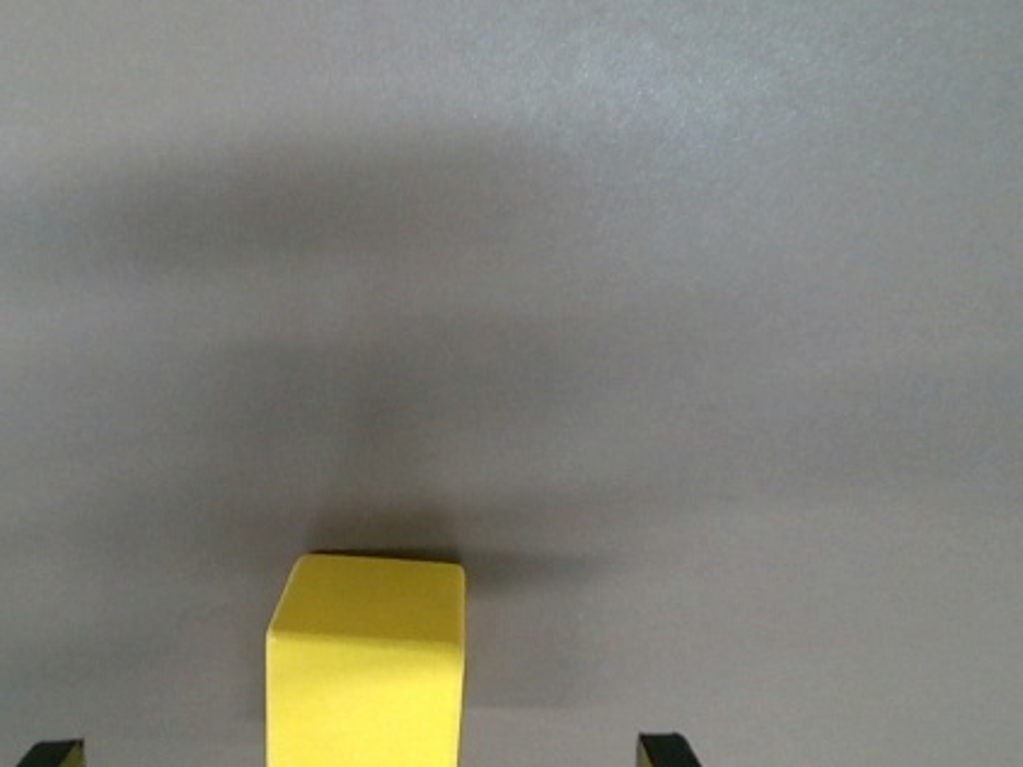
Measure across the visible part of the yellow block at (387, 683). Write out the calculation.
Physical size ≈ 4.8 cm
Opposite edges: (267, 676), (460, 688)
Size in the image = √((460 - 267)² + (688 - 676)²) = 193 px
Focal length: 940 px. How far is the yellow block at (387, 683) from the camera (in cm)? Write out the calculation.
Distance from the camera = focal length · physical size / size in the image = 940 · 4.8 / 193 = 23.4 cm
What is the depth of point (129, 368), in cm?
26.3
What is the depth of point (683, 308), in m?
0.25
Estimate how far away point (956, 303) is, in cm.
24.7
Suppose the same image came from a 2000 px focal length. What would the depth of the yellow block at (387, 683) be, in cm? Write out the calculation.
Distance from the camera = focal length · physical size / size in the image = 2000 · 4.8 / 193 = 49.7 cm
